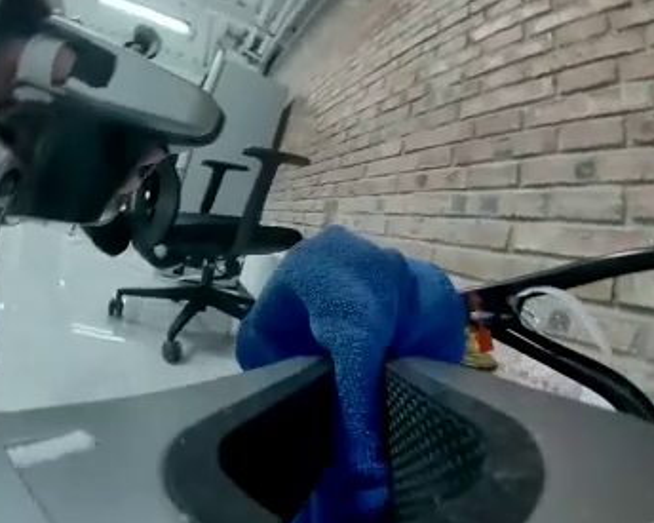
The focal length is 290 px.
Question: How much more depth does the black office chair at <208, 234> have than the blue cloth at <341, 309>, in centimeters? Round it. Number only.
Answer: 76

Question: Determine whether pixel <413, 464> is located at a distance greater than 7 centimeters from the camera. Yes or no?
Answer: Yes

Question: Does pixel <409, 404> appear closer to the camera than pixel <111, 189> in this picture? Yes or no?
Answer: Yes

Question: For this image, determine the depth of pixel <381, 78>. Give it in centimeters. Round it. Number only.
Answer: 86

